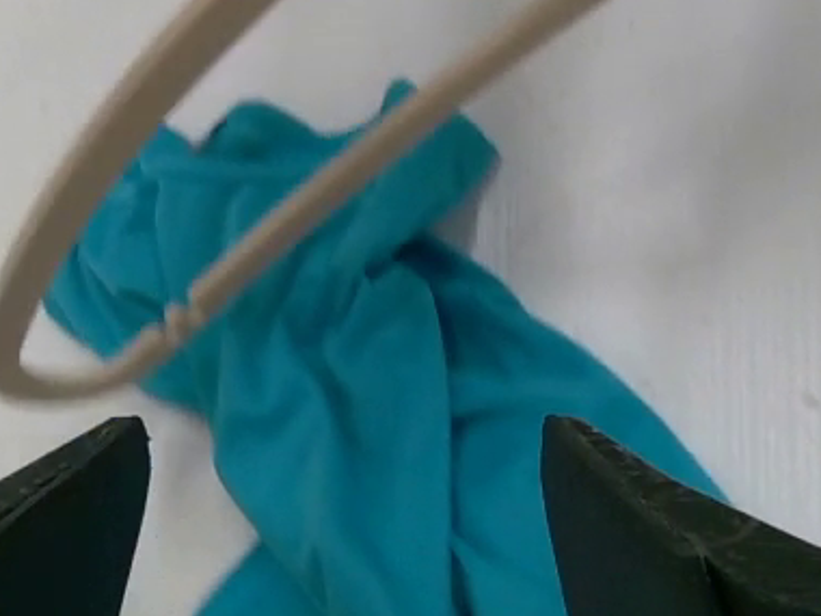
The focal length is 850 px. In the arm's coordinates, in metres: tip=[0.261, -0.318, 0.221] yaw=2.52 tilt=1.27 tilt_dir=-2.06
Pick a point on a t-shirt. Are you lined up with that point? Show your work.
T-shirt: pixel (346, 439)
Spot straight below the gripper: (563, 552)
Error right in the image: about -0.072 m
Error up in the image: about 0.042 m
Image right, in the arm's axes = (cos(yaw), sin(yaw)) = (cos(2.52), sin(2.52)) = (-0.813, 0.582)
Image up, in the arm's axes = (-sin(yaw), cos(yaw)) = (-0.582, -0.813)
Move = error right * image right + error up * image up = -0.072 * (-0.813, 0.582) + 0.042 * (-0.582, -0.813) = (0.034, -0.076) m
New position = tip + move = (0.261, -0.318) + (0.034, -0.076) = (0.295, -0.394) m
Distance to move = sqrt(0.034^2 + (-0.076)^2) = 0.083 m
Lined up (within 0.02 m)? 0.083 >= 0.02, so no
